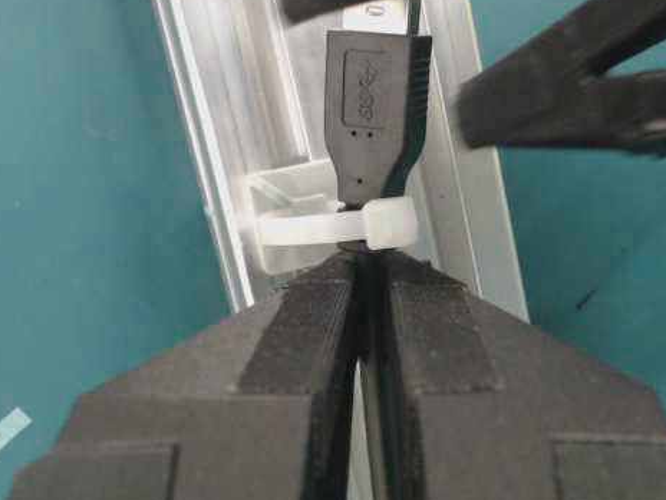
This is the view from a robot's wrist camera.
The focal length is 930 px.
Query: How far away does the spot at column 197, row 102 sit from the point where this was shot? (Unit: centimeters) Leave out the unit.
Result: 18.3
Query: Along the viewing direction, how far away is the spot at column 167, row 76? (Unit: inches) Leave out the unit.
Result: 7.9
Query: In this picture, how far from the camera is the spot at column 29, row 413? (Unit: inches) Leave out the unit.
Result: 8.0
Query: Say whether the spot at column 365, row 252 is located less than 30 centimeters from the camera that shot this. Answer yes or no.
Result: yes
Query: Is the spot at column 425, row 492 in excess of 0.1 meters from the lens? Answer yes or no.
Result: no
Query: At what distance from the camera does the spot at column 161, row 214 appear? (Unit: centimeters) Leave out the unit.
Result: 20.4
